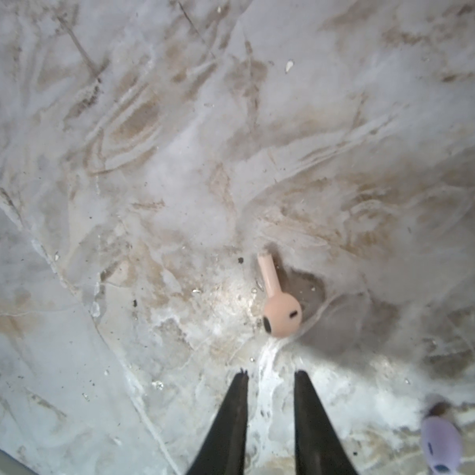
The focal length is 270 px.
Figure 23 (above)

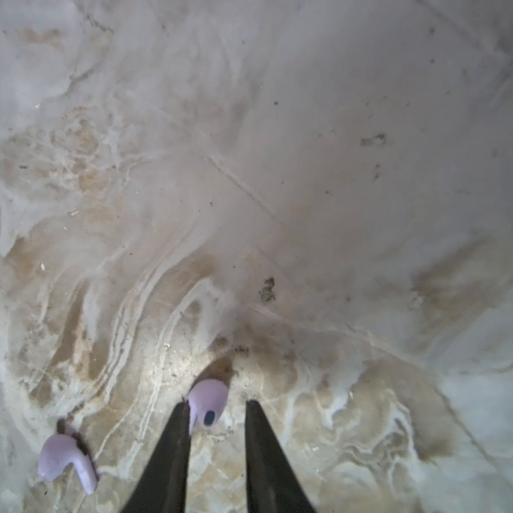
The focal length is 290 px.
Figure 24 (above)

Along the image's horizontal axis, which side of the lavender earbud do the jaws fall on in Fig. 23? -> left
